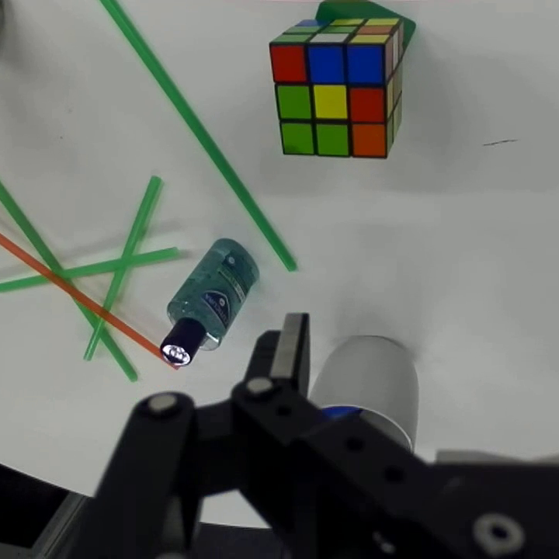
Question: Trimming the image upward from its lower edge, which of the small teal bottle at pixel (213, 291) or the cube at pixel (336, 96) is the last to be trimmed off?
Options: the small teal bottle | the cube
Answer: the cube

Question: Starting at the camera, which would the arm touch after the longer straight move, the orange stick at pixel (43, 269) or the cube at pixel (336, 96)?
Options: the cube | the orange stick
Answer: the orange stick

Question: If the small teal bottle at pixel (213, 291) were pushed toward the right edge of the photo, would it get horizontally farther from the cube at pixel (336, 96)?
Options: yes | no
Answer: no

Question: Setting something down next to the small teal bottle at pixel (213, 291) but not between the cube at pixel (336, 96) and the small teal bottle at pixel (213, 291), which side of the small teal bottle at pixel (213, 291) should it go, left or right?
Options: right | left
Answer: left

